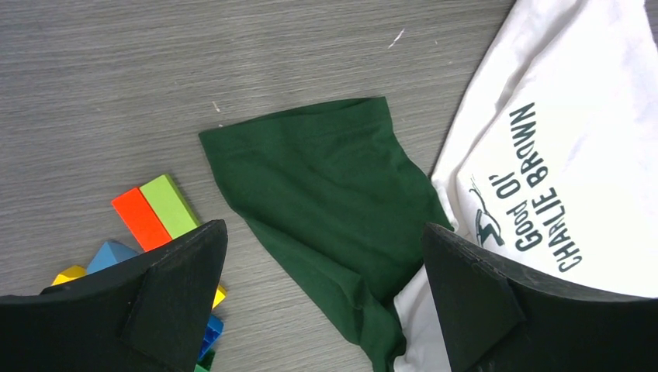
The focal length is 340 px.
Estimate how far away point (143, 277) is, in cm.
8.4
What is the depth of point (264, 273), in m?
0.328
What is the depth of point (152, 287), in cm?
8.7
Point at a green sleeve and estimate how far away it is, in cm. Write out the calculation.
Location: (326, 186)
Edge pixels: (284, 111), (398, 321)
Span in the image = √((398 − 284)² + (321 − 111)²) = 239 px
Physical span ≈ 23.3 cm
Depth = focal length × physical span / span in the image = 340 × 23.3 / 239 = 33.1 cm
